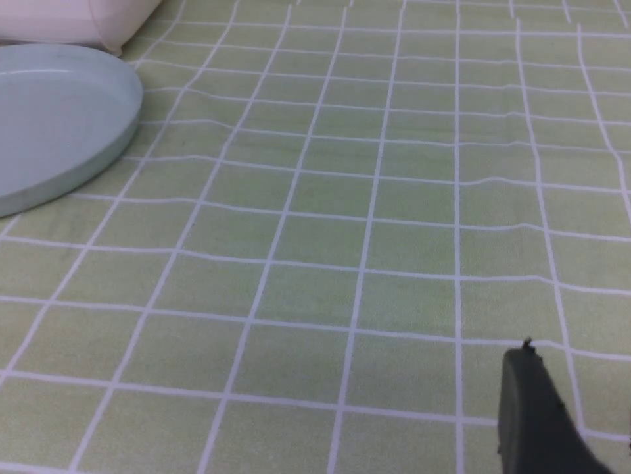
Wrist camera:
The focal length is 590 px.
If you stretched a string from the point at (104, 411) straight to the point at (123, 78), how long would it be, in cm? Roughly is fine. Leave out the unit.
26

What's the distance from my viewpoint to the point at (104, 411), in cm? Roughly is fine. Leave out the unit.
25

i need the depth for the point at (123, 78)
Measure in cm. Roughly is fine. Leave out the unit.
42

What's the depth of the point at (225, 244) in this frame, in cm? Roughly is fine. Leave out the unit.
32

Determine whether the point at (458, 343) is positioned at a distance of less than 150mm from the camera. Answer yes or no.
no

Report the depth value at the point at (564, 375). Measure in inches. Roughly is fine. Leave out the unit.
10

